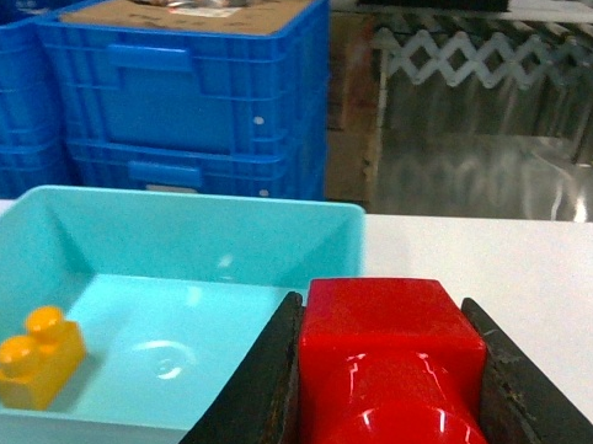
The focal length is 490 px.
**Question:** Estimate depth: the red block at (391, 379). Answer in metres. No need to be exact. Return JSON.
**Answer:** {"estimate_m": 0.08}

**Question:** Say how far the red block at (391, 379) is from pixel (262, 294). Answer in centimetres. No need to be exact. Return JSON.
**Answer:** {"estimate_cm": 42}

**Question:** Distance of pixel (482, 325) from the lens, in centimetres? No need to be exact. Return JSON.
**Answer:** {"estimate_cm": 9}

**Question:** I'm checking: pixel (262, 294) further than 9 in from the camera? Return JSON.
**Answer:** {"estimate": true}

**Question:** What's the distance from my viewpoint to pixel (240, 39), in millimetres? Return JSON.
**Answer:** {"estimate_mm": 578}

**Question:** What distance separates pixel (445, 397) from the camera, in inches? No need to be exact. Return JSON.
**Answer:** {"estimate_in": 3}

